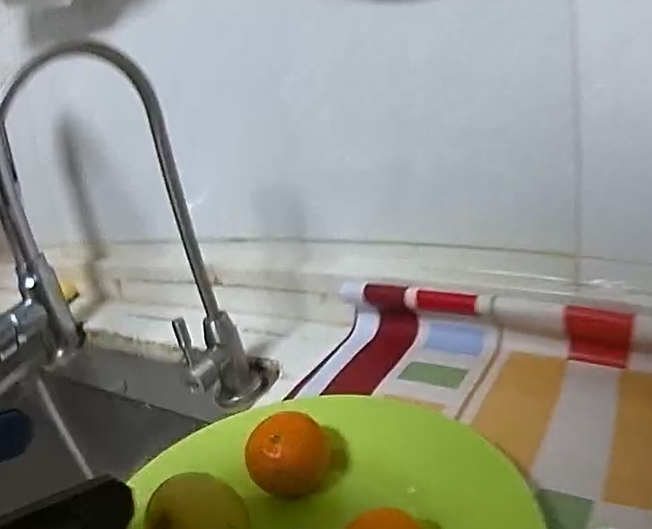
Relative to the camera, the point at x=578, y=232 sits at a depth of 306 mm.
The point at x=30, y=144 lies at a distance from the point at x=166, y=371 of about 379 mm.
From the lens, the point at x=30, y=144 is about 613 mm away.
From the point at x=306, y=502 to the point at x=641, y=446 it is 173 mm.
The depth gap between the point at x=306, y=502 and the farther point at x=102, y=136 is 270 mm.
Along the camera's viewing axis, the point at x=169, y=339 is 480 mm out.
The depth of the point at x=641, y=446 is 235 mm.
